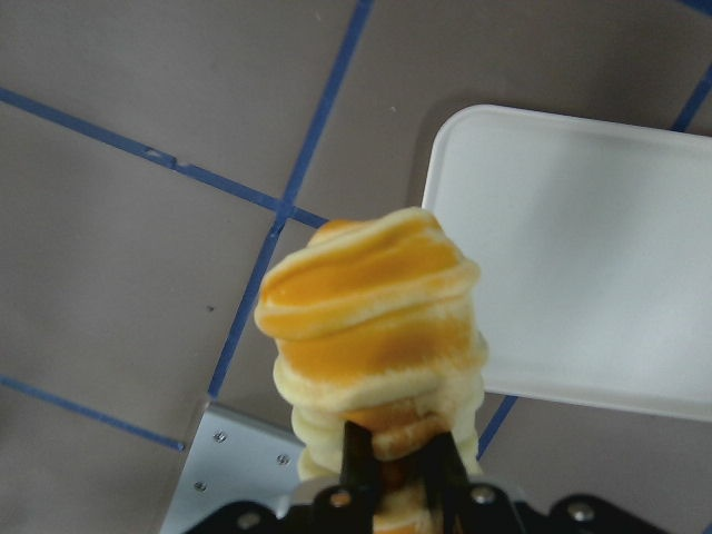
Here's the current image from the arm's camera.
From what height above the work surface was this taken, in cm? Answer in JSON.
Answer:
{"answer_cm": 38.1}
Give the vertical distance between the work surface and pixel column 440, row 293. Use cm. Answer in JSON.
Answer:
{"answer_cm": 24.3}
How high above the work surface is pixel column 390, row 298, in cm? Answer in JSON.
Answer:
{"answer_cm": 24.6}
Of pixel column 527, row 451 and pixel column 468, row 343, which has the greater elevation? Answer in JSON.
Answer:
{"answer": "pixel column 468, row 343"}
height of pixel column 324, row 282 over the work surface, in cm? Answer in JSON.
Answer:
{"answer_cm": 24.1}
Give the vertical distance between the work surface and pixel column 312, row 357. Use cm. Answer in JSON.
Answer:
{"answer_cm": 24.8}
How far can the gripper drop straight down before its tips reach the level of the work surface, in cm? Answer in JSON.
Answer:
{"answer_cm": 24.8}
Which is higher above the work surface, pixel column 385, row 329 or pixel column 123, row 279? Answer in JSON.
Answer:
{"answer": "pixel column 385, row 329"}
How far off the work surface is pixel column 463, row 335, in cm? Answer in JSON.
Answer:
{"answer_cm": 24.3}
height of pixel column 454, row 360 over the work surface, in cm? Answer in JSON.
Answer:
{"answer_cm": 24.8}
